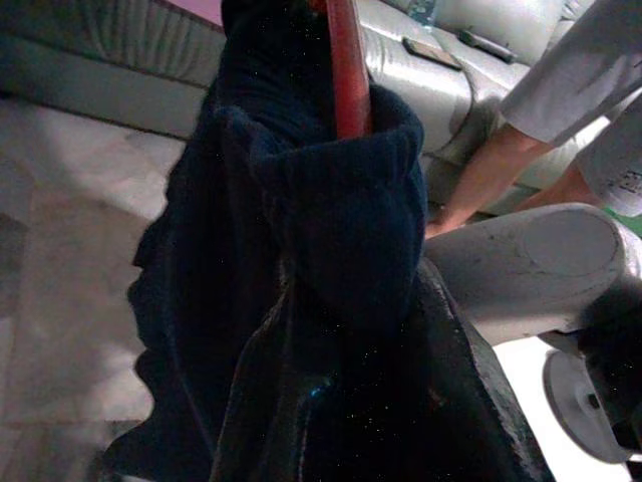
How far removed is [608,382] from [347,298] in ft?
0.882

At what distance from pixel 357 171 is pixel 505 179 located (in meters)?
1.239

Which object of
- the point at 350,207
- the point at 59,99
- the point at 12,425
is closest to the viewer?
the point at 350,207

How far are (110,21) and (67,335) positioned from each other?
1.951 ft

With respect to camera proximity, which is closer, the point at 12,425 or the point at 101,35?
the point at 12,425

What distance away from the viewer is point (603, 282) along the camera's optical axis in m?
0.230

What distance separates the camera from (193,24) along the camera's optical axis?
2.546 feet

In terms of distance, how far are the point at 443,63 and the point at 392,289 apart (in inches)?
48.31

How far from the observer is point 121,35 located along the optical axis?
792mm

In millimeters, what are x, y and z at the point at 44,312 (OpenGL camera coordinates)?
(-514, -135, -743)

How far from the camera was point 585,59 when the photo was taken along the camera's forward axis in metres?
0.823

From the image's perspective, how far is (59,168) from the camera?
3.023 feet

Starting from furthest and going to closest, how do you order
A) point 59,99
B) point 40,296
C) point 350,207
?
point 59,99, point 40,296, point 350,207

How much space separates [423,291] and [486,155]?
121.0 centimetres

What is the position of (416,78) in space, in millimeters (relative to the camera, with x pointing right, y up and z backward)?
(242, 418, -1054)

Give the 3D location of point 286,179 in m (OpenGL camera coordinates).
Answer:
(-0.006, 0.009, -0.060)

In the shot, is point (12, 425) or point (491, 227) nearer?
point (491, 227)

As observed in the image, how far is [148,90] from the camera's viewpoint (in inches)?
35.77

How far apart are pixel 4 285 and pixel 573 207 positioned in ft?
2.943

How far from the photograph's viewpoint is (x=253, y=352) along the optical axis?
6.2 cm

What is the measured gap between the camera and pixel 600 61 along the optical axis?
31.90 inches

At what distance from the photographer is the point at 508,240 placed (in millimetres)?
261

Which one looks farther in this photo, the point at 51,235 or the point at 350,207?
the point at 51,235
